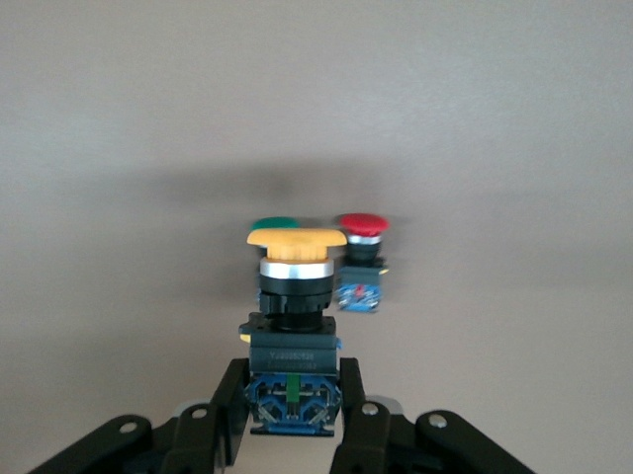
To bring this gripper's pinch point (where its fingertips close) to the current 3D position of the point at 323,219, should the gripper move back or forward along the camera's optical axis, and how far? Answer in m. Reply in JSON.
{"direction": "forward", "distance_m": 0.165}

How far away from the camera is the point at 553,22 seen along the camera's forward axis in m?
0.280

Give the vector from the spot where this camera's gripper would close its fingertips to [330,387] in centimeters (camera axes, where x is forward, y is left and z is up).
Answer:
(-1.8, -1.5, 0.3)

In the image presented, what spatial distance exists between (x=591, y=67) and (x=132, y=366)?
1.564 ft

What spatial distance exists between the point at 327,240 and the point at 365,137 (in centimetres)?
18.2

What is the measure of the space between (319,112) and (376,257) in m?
0.130

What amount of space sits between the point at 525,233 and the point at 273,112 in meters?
0.233

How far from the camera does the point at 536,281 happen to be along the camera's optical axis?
33.0cm

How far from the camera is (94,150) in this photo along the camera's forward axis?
1.070ft

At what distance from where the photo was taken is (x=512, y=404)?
36.0 cm

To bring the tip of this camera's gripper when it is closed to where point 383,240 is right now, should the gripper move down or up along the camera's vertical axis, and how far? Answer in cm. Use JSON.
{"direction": "up", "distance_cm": 5.8}

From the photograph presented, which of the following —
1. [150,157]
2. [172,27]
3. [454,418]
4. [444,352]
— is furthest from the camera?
[444,352]

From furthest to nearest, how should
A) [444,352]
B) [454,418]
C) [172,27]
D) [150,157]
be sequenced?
[444,352]
[150,157]
[172,27]
[454,418]

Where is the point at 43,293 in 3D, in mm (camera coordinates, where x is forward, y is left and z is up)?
(364, 265, -53)

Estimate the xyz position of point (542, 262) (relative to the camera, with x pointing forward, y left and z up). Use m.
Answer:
(0.325, -0.191, -0.020)

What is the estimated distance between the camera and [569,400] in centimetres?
35.5

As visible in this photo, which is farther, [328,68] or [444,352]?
[444,352]

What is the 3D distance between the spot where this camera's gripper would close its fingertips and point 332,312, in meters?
0.187

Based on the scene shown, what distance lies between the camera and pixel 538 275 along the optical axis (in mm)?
328

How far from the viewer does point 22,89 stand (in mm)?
317

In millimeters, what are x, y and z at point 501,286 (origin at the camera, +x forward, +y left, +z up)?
(333, -160, -42)

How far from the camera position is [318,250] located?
0.151 m

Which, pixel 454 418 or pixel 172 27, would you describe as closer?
pixel 454 418

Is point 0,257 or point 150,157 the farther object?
point 0,257

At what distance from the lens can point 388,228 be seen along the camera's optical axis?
32.7cm

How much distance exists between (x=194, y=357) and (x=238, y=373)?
252 millimetres

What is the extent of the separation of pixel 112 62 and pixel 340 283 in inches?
10.18
